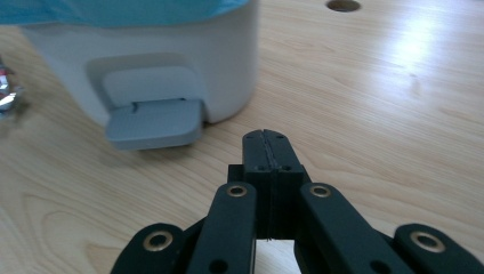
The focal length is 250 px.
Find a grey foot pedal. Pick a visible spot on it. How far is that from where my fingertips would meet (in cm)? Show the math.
Where the fingertips would meet: pixel (261, 155), depth ≈ 11.2 cm
Grey foot pedal: pixel (153, 123), depth ≈ 17.4 cm
Forward = object depth − fingertip depth = 17.4 − 11.2 = 6.2 cm
Right of the fingertips ≈ -7.1 cm
Down from the fingertips ≈ -1.8 cm
Straight-line distance = √(forward² + right² + down²) = √(6.2² + (-7.1)² + (-1.8)²) = 9.6 cm
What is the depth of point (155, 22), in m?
0.127
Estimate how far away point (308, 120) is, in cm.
21.1
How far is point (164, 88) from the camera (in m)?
0.182
